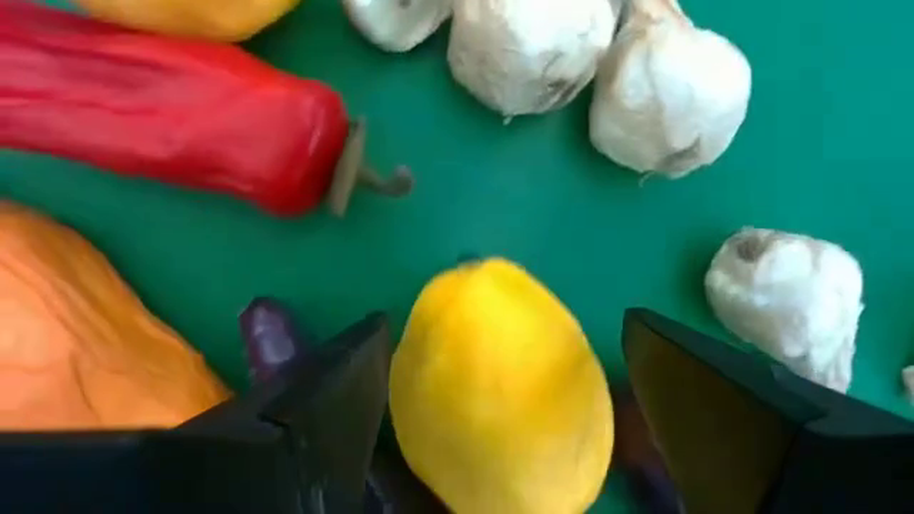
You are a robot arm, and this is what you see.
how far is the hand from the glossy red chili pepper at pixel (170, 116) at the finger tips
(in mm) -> 91 mm
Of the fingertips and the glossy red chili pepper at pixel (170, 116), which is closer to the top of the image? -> the glossy red chili pepper at pixel (170, 116)
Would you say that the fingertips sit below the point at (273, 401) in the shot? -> no
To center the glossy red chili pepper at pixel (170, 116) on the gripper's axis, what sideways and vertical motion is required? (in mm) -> 76 mm to the left; 49 mm up
